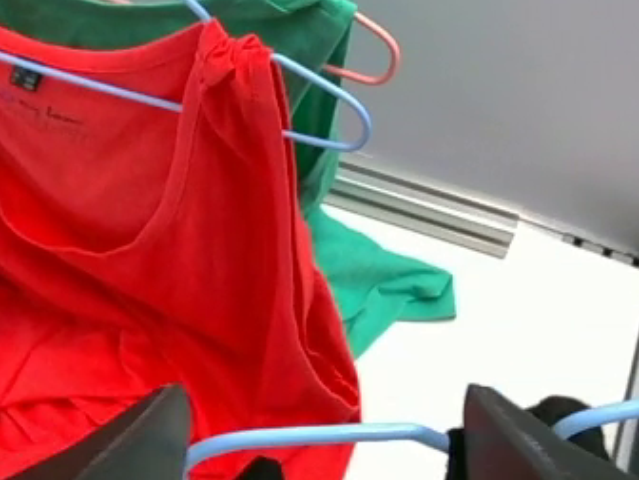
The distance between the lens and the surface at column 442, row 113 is 71.5 centimeters.
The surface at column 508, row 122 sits 69.4 centimeters from the camera.
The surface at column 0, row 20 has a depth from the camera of 47.0 centimeters.
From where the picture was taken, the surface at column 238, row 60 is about 32.8 centimeters away.
